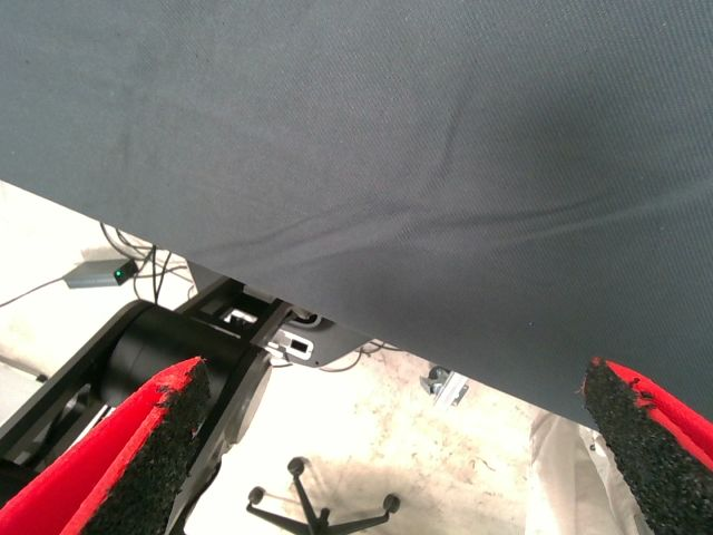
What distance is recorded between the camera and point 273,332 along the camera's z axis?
24.86 inches

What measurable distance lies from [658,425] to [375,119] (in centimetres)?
11.4

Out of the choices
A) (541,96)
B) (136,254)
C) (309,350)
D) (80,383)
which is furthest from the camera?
(136,254)

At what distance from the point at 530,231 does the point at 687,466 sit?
0.095 metres

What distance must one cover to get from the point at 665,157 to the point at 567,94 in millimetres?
37

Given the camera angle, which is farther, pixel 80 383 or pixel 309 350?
pixel 309 350

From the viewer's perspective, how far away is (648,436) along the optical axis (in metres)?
0.077

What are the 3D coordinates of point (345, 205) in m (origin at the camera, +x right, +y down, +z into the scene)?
(-0.005, -0.026, 0.161)

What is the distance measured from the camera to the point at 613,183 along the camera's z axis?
13.7cm

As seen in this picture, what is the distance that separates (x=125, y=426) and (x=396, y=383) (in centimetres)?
144.7

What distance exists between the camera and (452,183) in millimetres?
149

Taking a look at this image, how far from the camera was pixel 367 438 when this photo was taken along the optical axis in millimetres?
1645

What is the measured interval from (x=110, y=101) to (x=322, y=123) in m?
0.085

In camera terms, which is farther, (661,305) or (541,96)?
(661,305)

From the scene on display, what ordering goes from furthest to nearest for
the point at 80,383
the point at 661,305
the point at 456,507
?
the point at 456,507, the point at 80,383, the point at 661,305

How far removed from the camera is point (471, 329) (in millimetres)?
177

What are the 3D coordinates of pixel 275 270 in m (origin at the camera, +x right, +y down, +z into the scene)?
(-0.035, -0.002, 0.182)

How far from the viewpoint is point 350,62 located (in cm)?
13.6

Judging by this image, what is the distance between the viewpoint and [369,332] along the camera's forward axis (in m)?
0.189

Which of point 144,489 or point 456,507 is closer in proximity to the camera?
point 144,489

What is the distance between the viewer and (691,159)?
0.422ft

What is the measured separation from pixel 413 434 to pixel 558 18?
1601mm

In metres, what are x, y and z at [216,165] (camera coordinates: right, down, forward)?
(-0.055, -0.042, 0.164)
